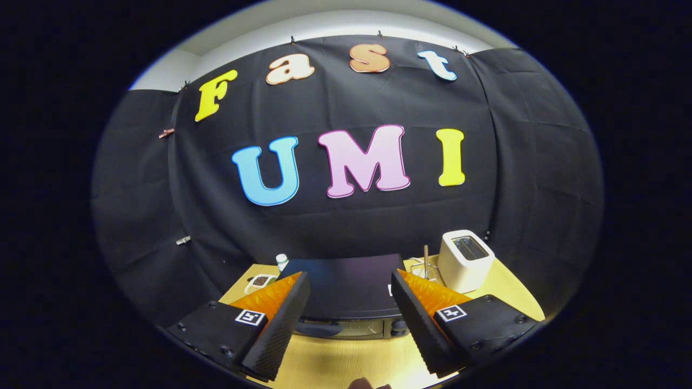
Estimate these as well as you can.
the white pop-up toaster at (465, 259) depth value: 399 mm
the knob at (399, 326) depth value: 284 mm
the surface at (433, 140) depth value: 722 mm
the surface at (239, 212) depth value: 805 mm
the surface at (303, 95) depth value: 672 mm
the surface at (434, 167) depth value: 759 mm
